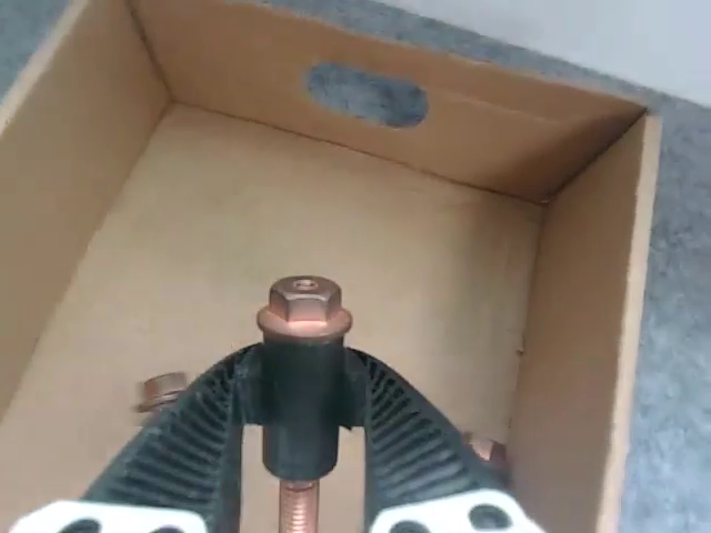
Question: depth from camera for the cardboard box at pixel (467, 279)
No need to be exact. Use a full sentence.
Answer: The z-distance from the camera to the cardboard box at pixel (467, 279) is 22 centimeters.

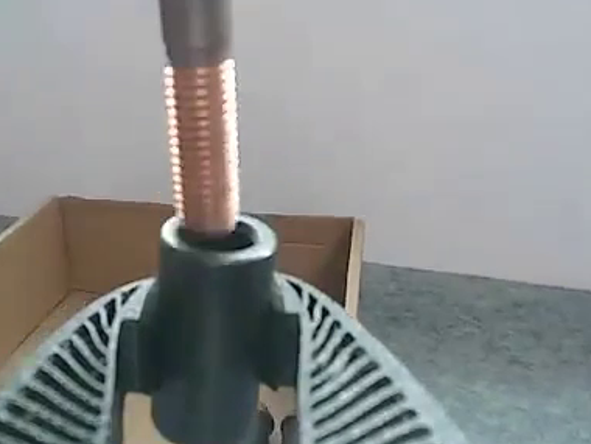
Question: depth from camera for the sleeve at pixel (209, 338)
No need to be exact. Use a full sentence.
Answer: The z-distance from the camera to the sleeve at pixel (209, 338) is 11 centimeters.

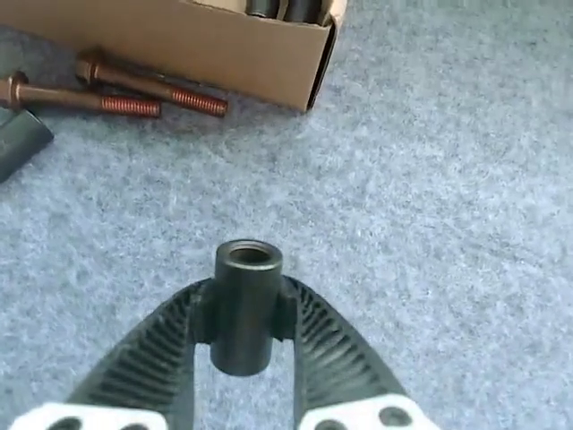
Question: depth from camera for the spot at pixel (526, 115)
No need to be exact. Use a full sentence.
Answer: The z-distance from the camera to the spot at pixel (526, 115) is 23 centimeters.

